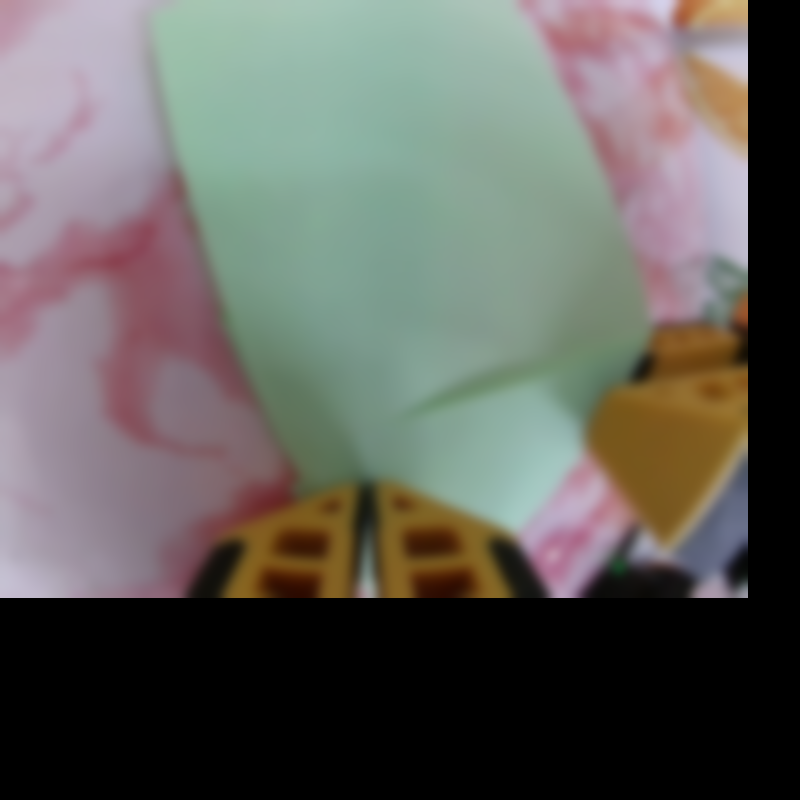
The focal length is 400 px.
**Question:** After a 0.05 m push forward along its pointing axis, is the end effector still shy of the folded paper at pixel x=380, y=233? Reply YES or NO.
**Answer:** NO

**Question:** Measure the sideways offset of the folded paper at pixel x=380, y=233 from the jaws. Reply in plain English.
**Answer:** It's 0.01 m to the right.

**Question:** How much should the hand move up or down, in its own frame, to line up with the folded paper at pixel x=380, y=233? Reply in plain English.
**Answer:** 0.06 m up.

